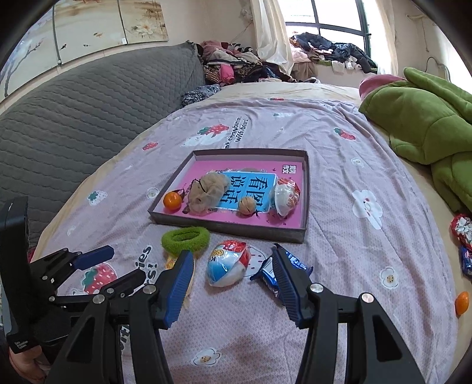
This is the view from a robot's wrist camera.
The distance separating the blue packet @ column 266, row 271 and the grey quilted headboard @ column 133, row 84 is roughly 1184 mm.
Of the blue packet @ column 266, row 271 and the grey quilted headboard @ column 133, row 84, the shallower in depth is the blue packet.
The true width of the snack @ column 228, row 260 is 49 mm.
